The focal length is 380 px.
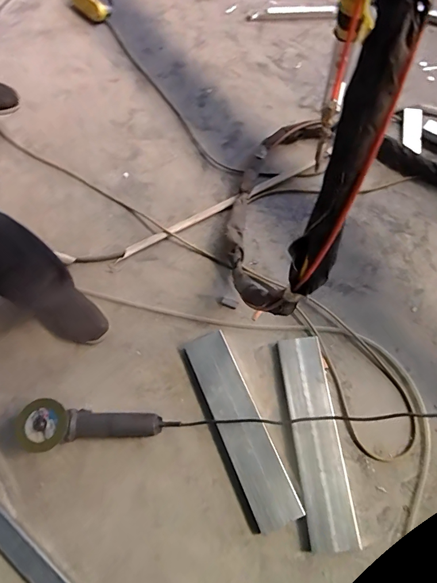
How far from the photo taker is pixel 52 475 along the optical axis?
87.6 centimetres

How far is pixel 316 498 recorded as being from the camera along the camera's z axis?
0.804 m

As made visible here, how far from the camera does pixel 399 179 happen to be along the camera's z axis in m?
1.106

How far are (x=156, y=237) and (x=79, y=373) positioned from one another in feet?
1.373

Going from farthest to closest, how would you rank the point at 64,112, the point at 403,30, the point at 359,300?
1. the point at 64,112
2. the point at 359,300
3. the point at 403,30

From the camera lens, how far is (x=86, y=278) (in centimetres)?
102.5

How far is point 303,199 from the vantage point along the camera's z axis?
1.106 meters

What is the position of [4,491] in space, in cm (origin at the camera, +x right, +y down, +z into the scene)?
(-48.2, 45.2, 85.9)

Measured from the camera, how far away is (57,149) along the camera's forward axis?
120.4 centimetres

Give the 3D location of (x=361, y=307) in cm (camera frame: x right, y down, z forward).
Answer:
(36.5, 4.2, 96.8)

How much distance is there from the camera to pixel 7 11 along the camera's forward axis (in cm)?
145.0

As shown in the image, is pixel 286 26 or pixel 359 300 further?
pixel 286 26

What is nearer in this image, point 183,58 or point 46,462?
point 46,462

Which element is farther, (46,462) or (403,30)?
(46,462)

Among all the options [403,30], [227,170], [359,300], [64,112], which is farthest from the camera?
[64,112]

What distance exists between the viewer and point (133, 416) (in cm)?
86.1

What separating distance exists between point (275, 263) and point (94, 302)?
0.493m

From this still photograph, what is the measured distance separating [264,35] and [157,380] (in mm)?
1262

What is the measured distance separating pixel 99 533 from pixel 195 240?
747 mm

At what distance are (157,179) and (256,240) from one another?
36.1cm

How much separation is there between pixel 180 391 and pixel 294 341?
0.304m

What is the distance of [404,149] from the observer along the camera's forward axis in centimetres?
108.8

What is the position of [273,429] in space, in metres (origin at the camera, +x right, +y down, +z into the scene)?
(0.123, 0.309, 0.853)
